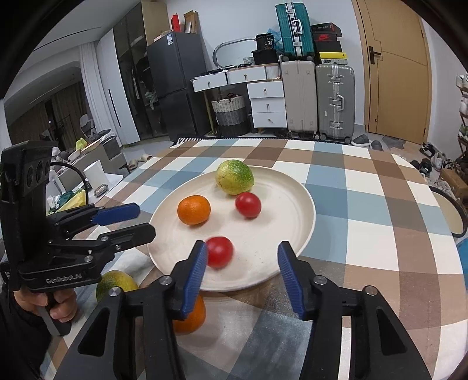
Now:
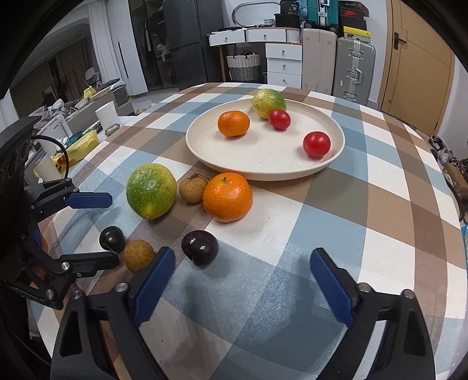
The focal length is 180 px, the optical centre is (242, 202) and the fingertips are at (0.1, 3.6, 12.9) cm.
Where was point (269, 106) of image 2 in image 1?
[232, 183]
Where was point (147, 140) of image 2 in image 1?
[122, 221]
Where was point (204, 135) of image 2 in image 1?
[168, 222]
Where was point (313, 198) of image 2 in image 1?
[275, 300]
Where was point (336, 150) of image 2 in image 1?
[306, 235]
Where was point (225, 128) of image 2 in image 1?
[184, 218]
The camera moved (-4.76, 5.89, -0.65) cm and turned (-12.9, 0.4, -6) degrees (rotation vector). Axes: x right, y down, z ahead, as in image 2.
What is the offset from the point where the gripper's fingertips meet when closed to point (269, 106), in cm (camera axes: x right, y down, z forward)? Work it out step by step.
Same point in image 1: (232, 183)
Lens distortion: too large to triangulate
Depth ≈ 22.8 cm
Right of the camera ≈ 3.8 cm
Down from the camera ≈ -13.8 cm
Offset = (right, down, depth) − fingertips = (3.8, -13.8, 22.8) − (0.1, 3.6, 12.9) = (3.7, -17.4, 9.9) cm
Between the fingers? no
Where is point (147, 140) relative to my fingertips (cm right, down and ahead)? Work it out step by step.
Same point in image 1: (122, 221)
Lens distortion: too large to triangulate
Depth ≈ 26.7 cm
Right of the camera ≈ -16.6 cm
Down from the camera ≈ -10.8 cm
Offset = (right, down, depth) − fingertips = (-16.6, -10.8, 26.7) − (0.1, 3.6, 12.9) = (-16.7, -14.4, 13.8) cm
Between the fingers? no
